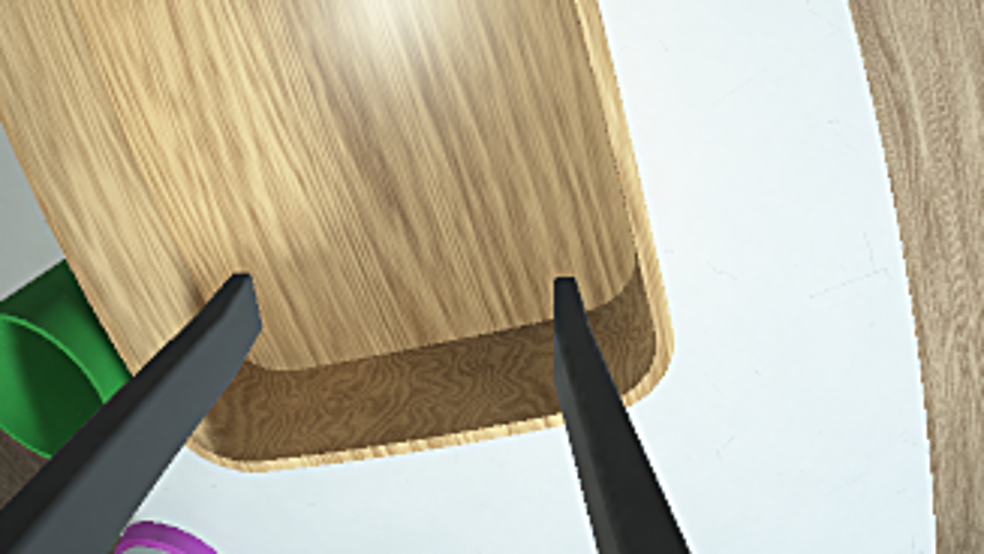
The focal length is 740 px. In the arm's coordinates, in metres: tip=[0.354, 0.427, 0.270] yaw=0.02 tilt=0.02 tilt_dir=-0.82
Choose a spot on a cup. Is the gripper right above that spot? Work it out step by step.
Cup: at (37, 368)
Where the gripper would land: (467, 69)
Gap right in the image ≈ -0.242 m
Gap up in the image ≈ -0.141 m
Image right, in the arm's axes = (cos(yaw), sin(yaw)) = (cos(0.02), sin(0.02)) = (1.000, 0.020)
Image up, in the arm's axes = (-sin(yaw), cos(yaw)) = (-0.020, 1.000)
Move = gap right * image right + gap up * image up = -0.242 * (1.000, 0.020) + (-0.141) * (-0.020, 1.000) = (-0.239, -0.146) m
Goal = tip + move = (0.354, 0.427) + (-0.239, -0.146) = (0.115, 0.281) m
Distance to move = sqrt((-0.239)^2 + (-0.146)^2) = 0.280 m
Lined up (within 0.02 m)? 0.280 >= 0.02, so no
